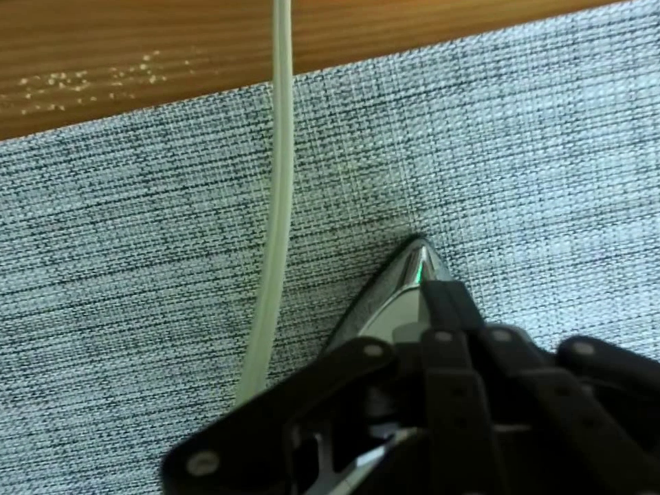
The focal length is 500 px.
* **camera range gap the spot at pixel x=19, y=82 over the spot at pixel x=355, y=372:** 10.6 centimetres
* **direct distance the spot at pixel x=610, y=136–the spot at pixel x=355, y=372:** 17.0 centimetres
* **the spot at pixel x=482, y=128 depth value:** 21.3 centimetres
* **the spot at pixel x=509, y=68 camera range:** 20.7 centimetres
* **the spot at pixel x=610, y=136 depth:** 21.1 centimetres
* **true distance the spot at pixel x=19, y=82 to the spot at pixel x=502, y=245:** 21.7 centimetres
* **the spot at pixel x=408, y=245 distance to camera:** 22.3 centimetres
